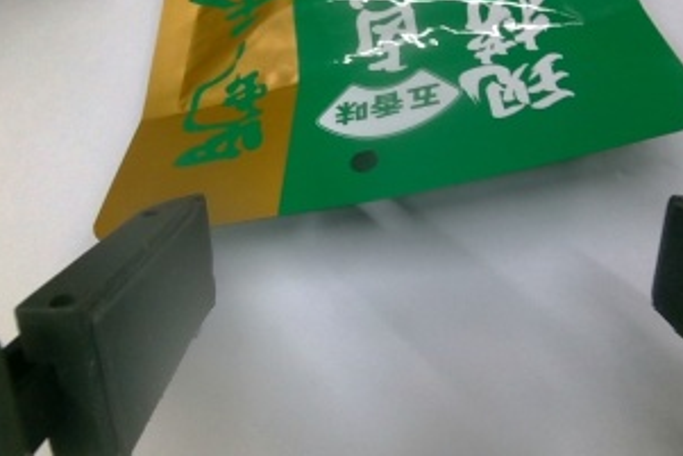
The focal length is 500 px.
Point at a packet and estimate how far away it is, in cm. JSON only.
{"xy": [402, 53], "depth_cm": 14.8}
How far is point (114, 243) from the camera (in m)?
0.07
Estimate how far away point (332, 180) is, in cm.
13.4
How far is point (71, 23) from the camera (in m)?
0.21
